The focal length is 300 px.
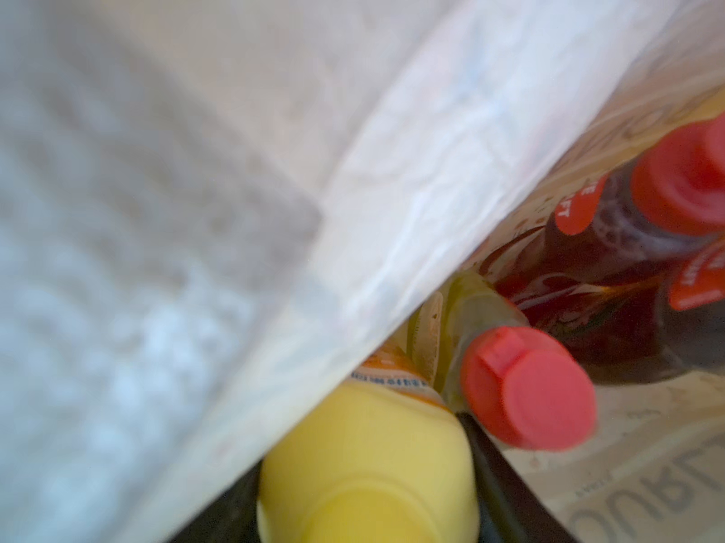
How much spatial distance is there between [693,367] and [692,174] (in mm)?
63

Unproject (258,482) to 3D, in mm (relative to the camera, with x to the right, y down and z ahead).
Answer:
(-25, 47, 75)

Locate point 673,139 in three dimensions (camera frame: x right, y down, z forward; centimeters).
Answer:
(8.9, -3.6, 8.5)

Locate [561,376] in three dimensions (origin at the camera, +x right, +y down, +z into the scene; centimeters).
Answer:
(4.8, 2.3, 7.3)

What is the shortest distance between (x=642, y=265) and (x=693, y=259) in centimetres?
1.3

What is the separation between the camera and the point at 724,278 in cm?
9.4

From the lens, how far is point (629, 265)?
111 mm

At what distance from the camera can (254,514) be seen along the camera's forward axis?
78 mm

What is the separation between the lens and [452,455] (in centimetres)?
6.8

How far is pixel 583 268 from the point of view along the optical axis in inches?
4.92

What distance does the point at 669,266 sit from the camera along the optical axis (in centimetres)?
10.5

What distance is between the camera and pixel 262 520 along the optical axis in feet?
0.223

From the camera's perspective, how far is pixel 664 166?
0.085 meters

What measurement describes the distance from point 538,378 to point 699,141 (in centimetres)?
7.7

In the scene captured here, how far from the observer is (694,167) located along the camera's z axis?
8.3 centimetres

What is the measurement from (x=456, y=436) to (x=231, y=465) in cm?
5.1
